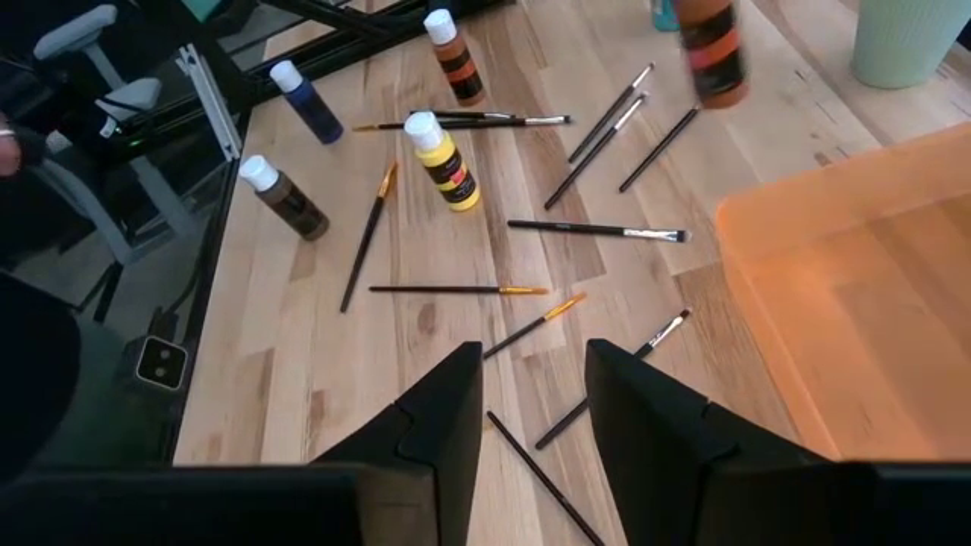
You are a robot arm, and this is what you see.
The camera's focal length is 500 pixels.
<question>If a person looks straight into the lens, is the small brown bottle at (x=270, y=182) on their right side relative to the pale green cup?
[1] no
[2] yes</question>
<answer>[2] yes</answer>
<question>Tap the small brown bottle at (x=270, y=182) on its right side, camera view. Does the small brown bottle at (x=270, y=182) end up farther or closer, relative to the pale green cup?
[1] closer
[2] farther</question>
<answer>[2] farther</answer>
